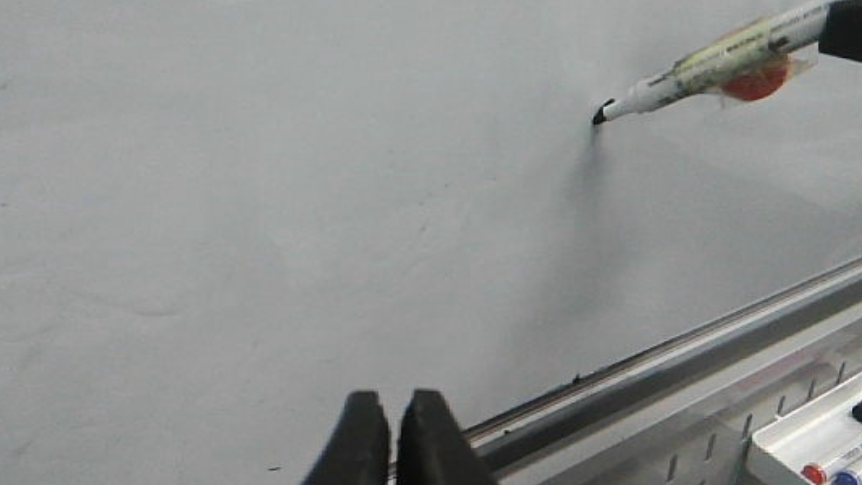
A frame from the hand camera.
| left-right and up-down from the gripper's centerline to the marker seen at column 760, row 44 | right by 142 mm / up by 28 mm |
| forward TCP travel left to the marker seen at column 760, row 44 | 209 mm |
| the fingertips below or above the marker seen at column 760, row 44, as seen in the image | below |
